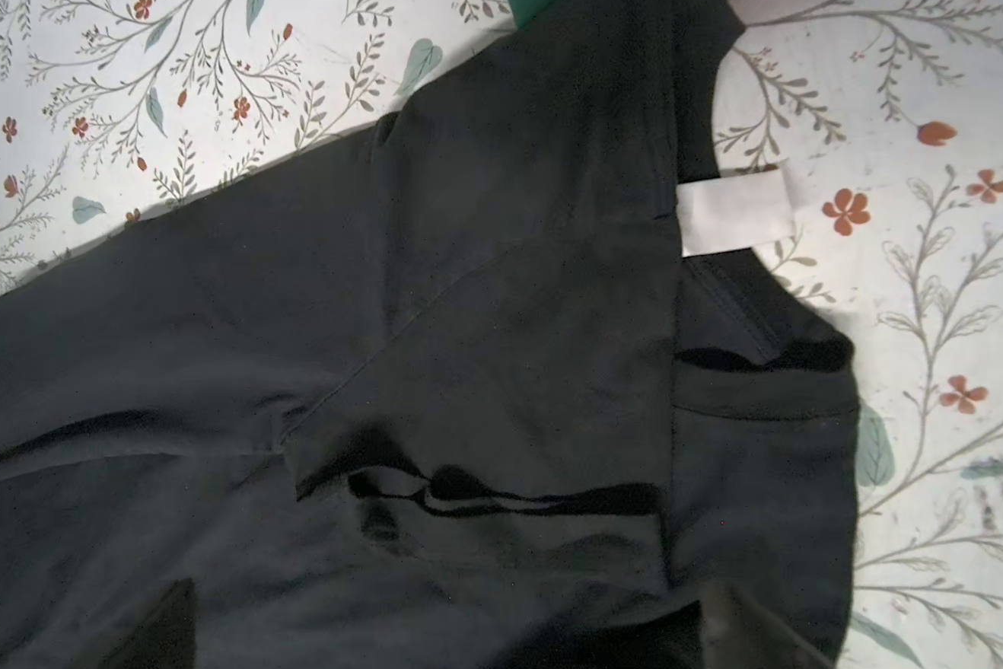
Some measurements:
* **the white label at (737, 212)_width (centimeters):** 3
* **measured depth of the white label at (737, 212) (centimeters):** 22
